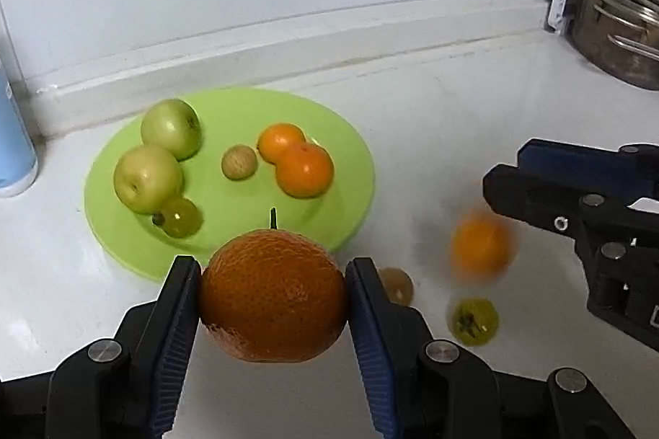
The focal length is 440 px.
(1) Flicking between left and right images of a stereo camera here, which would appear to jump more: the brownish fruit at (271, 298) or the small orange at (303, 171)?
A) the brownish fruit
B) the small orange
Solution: A
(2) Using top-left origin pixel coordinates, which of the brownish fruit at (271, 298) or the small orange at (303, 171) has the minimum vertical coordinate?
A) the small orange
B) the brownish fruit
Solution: A
